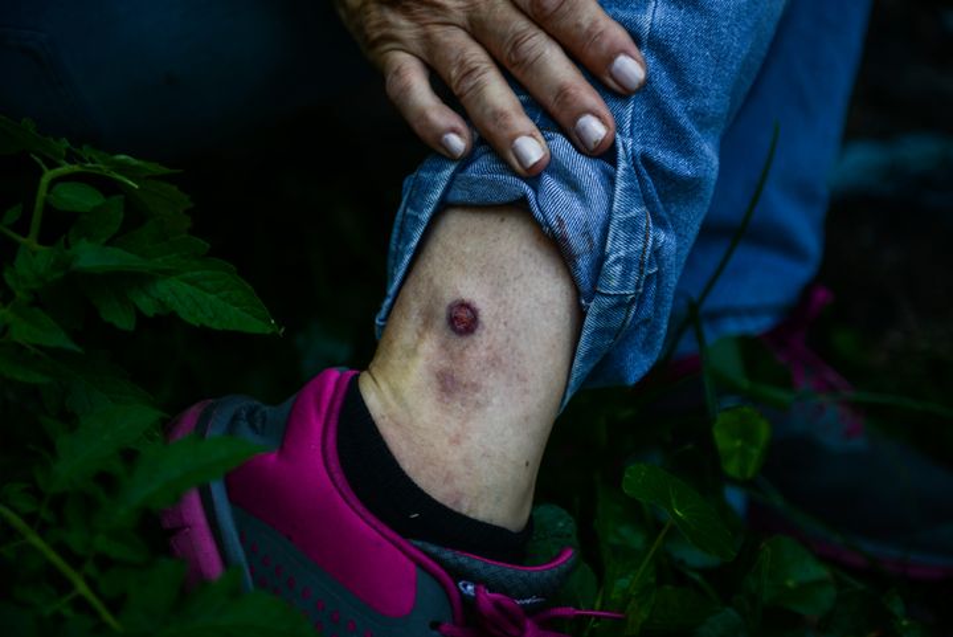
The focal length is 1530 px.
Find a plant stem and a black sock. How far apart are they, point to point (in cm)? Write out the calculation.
Plant stem: at (731, 246), depth: about 71.8 cm
Black sock: at (409, 495), depth: about 57.9 cm
Gap in the image plane: about 17.7 cm
Depth gap = 71.8 - 57.9 = 13.9 cm
Distance = sqrt(gap in the image plane^2 + depth gap^2) = sqrt(17.7^2 + 13.9^2) = 22.5 cm
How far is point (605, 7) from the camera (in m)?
0.613
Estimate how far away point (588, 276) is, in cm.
59.1
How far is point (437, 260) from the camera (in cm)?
60.2
